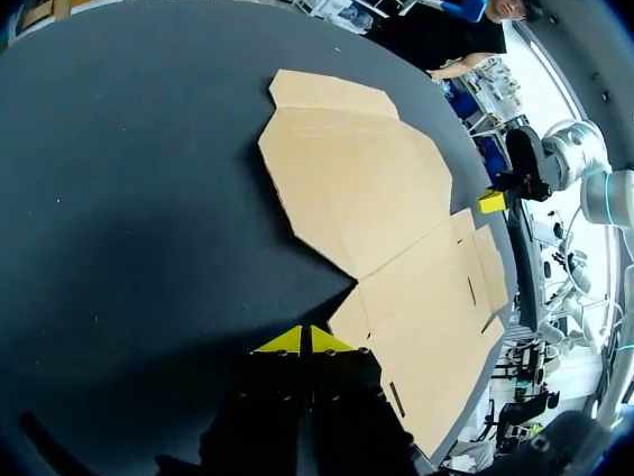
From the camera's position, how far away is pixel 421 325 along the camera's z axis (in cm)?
18.2

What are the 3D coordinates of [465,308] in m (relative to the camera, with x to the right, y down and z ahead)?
(0.182, 0.084, 0.240)

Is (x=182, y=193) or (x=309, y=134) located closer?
(x=182, y=193)

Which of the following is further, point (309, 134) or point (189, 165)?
point (309, 134)

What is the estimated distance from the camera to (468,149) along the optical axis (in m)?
0.475

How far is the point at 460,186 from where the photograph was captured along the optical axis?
33.4 centimetres

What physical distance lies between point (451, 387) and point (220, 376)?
241 mm

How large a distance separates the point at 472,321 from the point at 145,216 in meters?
0.348

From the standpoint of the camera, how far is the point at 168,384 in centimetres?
7.8

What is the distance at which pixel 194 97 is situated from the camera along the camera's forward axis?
0.409 ft

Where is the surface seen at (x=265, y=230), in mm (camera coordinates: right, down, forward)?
(-29, -4, 129)

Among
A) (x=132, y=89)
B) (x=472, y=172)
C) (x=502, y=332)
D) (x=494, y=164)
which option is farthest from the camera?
(x=494, y=164)

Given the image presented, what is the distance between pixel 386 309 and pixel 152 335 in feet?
0.489

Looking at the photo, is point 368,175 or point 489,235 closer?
point 368,175

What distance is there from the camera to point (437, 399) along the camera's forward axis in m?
0.175

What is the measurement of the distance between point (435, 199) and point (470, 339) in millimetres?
183

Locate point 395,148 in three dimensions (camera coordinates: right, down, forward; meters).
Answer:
(0.085, -0.096, 0.233)

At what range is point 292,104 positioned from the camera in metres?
0.167

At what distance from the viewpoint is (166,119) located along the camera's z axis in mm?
111

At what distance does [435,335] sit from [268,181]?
0.198m

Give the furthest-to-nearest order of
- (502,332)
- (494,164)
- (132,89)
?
1. (494,164)
2. (502,332)
3. (132,89)

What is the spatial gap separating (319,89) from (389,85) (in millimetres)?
195

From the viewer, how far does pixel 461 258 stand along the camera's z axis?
0.261 m
